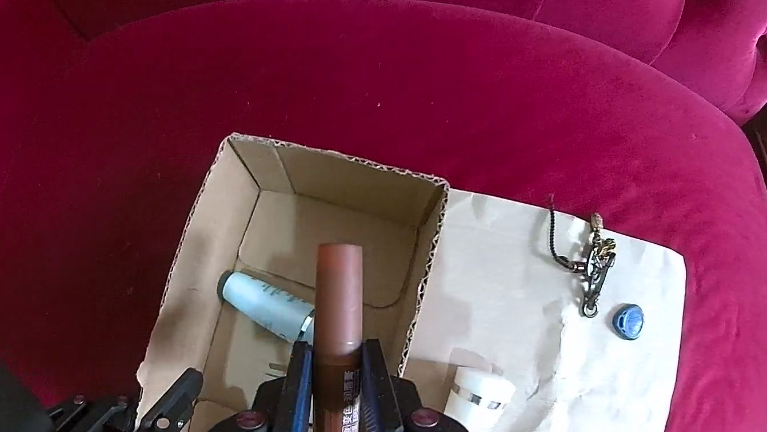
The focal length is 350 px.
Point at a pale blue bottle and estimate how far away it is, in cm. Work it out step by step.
Position in the image: (263, 305)
Edges: (259, 325), (277, 287)
Size in the image = √((277 − 259)² + (325 − 287)²) = 42 px
Physical size ≈ 2.4 cm
Distance from the camera = focal length × physical size ÷ size in the image = 350 × 2.4 ÷ 42 = 20.0 cm
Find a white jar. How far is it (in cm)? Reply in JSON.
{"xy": [478, 393], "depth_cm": 17.2}
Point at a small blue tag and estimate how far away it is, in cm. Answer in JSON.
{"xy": [629, 322], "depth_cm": 18.4}
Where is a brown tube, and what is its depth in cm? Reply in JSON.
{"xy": [339, 299], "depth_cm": 11.0}
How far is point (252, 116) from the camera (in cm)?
23.9
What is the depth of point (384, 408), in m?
0.080
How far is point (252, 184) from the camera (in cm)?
20.6
